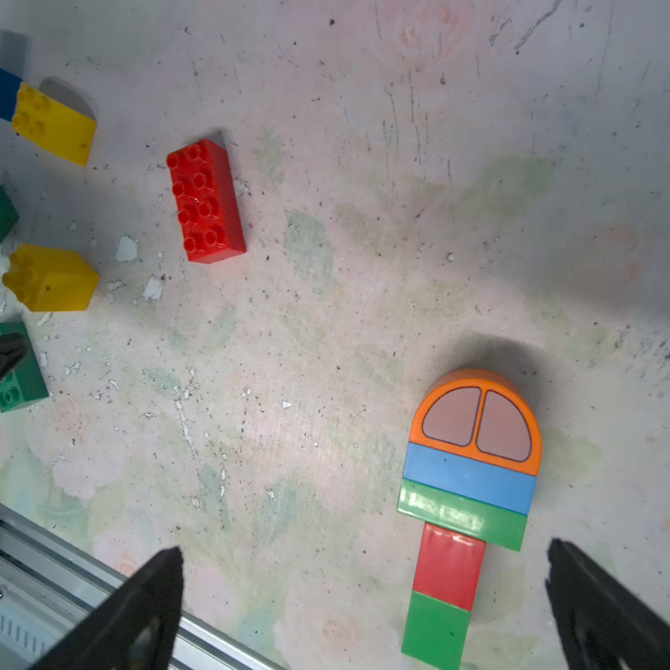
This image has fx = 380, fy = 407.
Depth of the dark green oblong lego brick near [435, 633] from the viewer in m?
Close to 0.204 metres.

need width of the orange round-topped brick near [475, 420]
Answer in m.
I'd say 0.055 metres.

